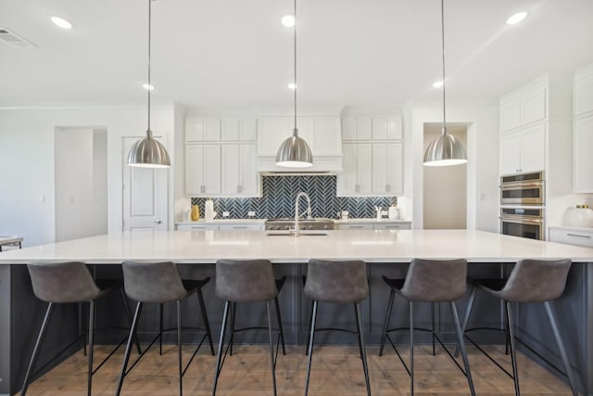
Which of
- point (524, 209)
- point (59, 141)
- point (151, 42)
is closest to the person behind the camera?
point (151, 42)

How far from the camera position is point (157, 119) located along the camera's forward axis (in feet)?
14.1

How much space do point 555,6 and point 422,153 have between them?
236 centimetres

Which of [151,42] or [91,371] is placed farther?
[151,42]

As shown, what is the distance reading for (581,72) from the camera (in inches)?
128

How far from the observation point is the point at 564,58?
2986 millimetres

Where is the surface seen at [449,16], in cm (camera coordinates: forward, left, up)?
(228, -122, 145)

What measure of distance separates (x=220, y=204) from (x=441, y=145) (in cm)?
365

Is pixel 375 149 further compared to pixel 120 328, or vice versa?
pixel 375 149

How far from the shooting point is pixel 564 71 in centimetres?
327

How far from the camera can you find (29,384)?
1803 millimetres

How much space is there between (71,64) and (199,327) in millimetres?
3085

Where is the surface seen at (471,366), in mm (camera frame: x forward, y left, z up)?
(2033, -1244, -1202)

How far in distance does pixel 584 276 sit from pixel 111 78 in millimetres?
4746

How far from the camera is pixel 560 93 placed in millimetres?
3373

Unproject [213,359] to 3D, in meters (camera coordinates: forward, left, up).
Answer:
(2.13, 0.62, -1.20)

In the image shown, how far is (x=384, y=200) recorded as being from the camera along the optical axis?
492cm

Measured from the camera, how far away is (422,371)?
6.52 feet

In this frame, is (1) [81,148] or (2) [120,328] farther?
(1) [81,148]

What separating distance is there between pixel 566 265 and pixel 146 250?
2589 millimetres

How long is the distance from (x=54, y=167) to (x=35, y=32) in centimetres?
256

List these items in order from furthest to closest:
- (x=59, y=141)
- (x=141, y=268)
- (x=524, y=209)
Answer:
(x=59, y=141) → (x=524, y=209) → (x=141, y=268)

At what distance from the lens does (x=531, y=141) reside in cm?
363
